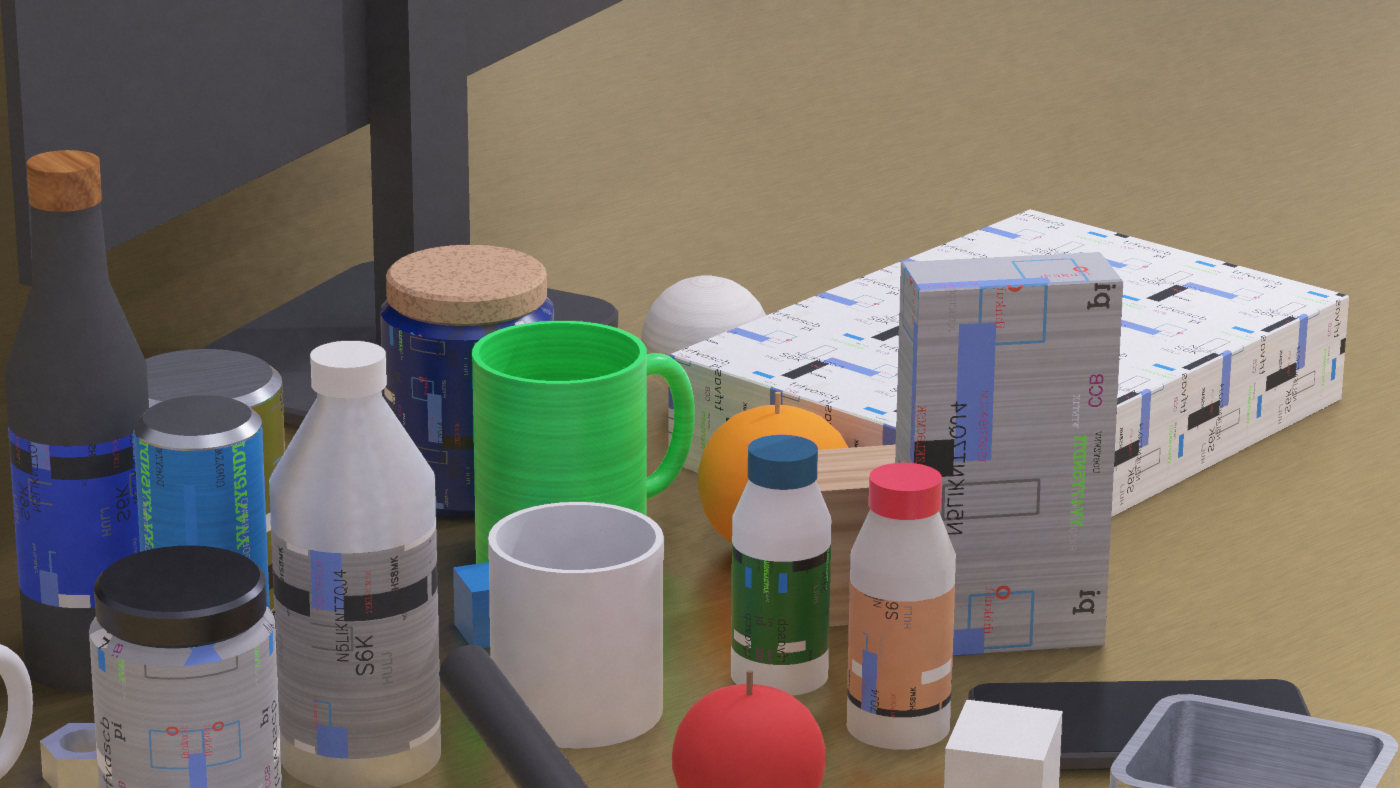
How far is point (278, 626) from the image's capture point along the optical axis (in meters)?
1.496

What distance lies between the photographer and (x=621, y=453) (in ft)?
5.459

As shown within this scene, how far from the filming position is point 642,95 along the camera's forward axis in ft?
7.874

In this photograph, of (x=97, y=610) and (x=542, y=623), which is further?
(x=542, y=623)

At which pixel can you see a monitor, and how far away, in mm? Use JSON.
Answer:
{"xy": [261, 109], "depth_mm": 1794}

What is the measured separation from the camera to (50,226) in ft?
4.997

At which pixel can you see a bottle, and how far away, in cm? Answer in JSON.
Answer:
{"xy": [355, 585], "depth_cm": 146.8}

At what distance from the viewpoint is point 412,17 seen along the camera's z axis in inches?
72.93

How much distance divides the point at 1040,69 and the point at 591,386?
89.0 centimetres

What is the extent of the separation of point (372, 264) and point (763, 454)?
0.557m

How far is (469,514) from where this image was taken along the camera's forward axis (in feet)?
5.771

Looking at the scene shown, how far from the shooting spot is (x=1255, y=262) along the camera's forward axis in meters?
2.105

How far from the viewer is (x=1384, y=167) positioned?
226.9 centimetres

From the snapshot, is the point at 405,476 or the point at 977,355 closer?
the point at 405,476

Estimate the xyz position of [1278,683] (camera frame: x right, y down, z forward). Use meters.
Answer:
(0.249, 0.125, 1.581)

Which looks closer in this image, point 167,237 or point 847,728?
point 847,728

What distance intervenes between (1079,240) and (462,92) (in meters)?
0.339

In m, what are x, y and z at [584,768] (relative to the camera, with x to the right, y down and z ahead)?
(-0.048, 0.155, 1.522)

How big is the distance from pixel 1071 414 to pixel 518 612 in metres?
0.258
